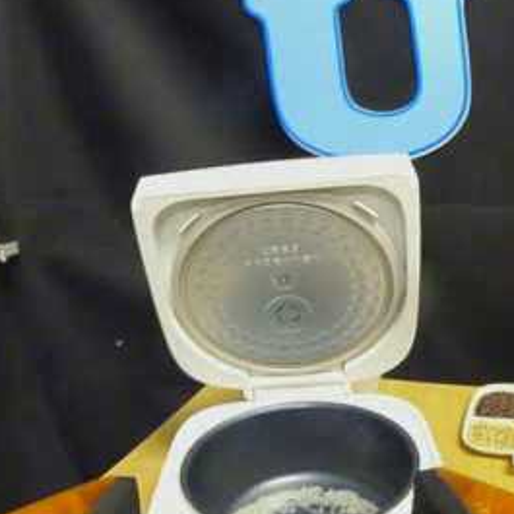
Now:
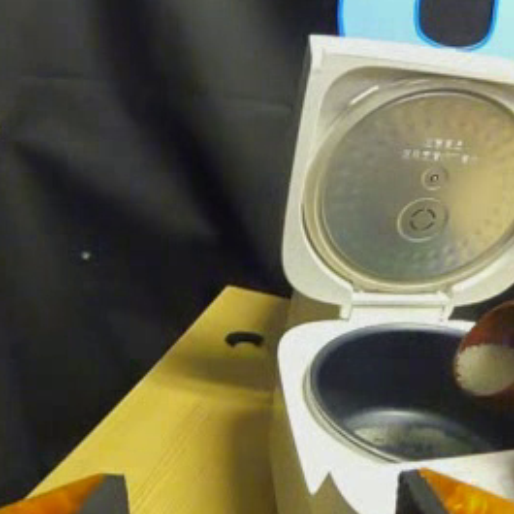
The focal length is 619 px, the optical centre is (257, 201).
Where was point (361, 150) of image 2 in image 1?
[206, 268]
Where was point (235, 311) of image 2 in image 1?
hidden
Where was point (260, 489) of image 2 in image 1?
out of view
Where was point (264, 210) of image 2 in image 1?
hidden
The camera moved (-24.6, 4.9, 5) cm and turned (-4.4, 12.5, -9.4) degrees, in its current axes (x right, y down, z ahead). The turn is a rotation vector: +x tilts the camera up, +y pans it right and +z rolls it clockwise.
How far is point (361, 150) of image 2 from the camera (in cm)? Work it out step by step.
Same point in image 1: (206, 268)
Lens distortion: too large to triangulate
Depth by eye ≈ 46.8 cm
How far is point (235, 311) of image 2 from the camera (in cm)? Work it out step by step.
Same point in image 1: hidden, so can't triangulate
Depth by eye ≈ 88.7 cm
